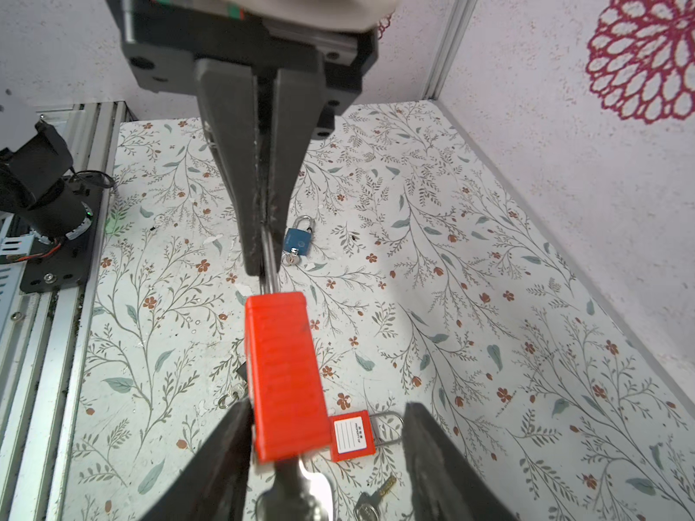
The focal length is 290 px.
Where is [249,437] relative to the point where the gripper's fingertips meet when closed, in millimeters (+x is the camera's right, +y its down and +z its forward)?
(-23, 3, -7)

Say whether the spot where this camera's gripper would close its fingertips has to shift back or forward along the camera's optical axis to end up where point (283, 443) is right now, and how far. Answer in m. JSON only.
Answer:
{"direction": "back", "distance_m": 0.018}

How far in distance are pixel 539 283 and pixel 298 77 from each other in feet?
1.64

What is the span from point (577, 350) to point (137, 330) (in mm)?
585

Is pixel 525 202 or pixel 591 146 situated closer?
pixel 591 146

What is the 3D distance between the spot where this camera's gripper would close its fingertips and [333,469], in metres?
0.26

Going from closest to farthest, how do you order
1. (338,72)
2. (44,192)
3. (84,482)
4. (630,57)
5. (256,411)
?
(256,411) → (338,72) → (84,482) → (44,192) → (630,57)

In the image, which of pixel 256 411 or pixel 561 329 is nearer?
pixel 256 411

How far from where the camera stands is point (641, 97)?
429mm

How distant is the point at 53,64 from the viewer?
491 millimetres

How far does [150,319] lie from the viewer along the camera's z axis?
1.165ft

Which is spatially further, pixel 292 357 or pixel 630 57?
pixel 630 57

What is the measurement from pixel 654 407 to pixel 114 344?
678 millimetres

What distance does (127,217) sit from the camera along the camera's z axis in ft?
1.40

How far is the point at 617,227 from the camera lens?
0.48m

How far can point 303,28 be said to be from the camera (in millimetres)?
113

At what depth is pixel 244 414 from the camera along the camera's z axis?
0.09 meters

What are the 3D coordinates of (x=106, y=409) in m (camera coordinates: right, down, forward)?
(-0.258, 0.149, 0.300)

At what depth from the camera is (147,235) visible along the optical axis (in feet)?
1.37

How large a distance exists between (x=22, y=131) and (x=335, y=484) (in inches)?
18.52

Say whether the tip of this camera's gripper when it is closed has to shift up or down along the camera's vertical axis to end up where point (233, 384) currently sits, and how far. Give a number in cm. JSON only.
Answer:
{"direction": "down", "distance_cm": 8.6}

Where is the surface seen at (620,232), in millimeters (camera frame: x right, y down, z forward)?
(426, -41, 483)

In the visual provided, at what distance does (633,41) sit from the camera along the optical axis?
42.6cm

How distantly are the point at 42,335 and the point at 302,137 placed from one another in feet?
1.38

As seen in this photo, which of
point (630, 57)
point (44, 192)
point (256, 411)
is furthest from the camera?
point (630, 57)

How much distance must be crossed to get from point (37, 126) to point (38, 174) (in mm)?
48

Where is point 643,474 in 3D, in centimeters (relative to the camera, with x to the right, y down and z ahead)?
(33.3, 22.6, 35.8)
